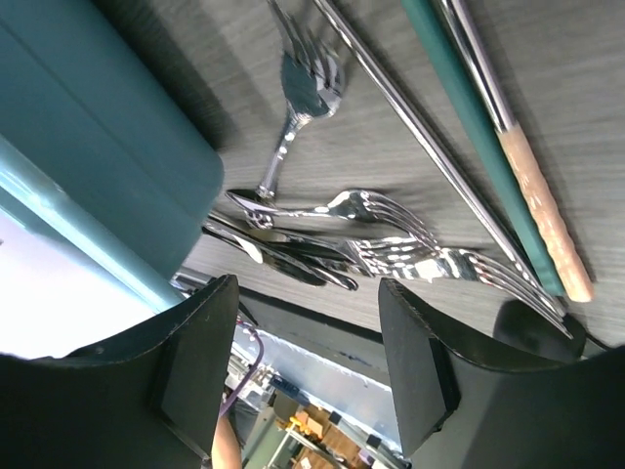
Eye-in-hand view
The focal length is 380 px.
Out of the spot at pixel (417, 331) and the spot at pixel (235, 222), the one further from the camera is the spot at pixel (235, 222).
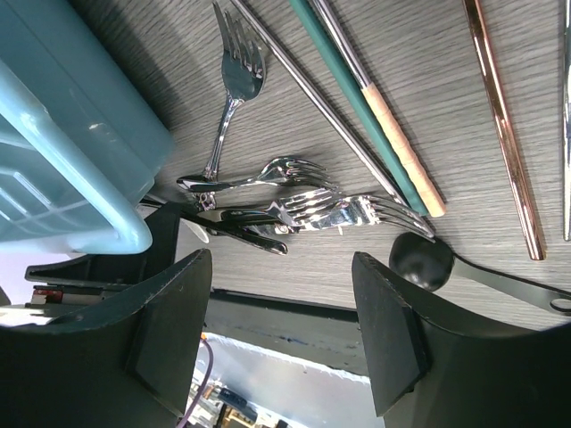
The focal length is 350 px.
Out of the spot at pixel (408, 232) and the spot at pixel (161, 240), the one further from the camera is the spot at pixel (161, 240).
